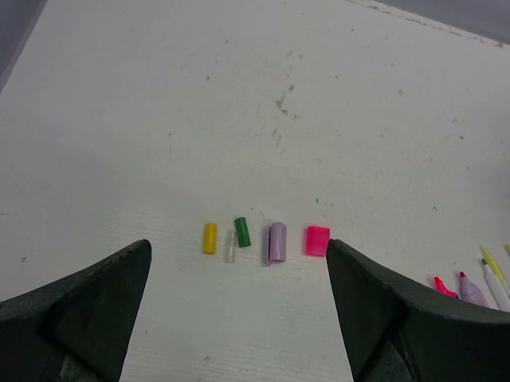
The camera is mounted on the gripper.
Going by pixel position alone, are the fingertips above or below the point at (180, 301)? The fingertips appear above the point at (180, 301) in the picture.
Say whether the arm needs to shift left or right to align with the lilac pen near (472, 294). Should be right.
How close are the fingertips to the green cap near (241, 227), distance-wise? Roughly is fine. Distance is 0.18 metres.
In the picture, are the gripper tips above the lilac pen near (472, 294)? Yes.
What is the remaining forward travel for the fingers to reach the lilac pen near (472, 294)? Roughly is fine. 0.07 metres from the fingertips.
